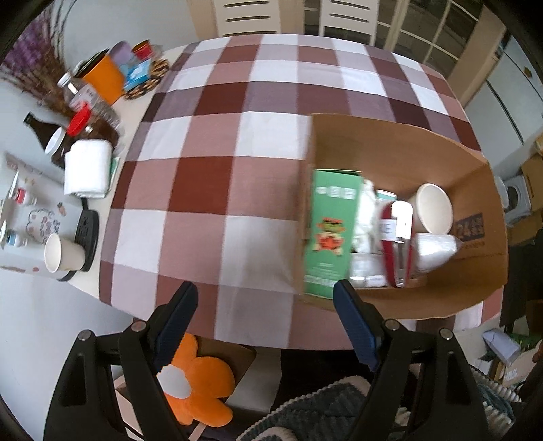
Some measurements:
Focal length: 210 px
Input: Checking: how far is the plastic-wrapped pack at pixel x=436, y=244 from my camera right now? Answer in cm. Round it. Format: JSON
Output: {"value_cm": 18}
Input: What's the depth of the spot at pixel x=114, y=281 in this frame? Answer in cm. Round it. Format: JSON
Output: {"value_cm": 30}
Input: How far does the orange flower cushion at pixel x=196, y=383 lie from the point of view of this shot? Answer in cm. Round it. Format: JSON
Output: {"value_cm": 49}
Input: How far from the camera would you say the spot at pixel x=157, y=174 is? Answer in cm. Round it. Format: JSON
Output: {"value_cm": 34}
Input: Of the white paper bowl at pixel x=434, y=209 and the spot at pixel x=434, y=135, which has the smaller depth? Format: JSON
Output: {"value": "spot at pixel x=434, y=135"}
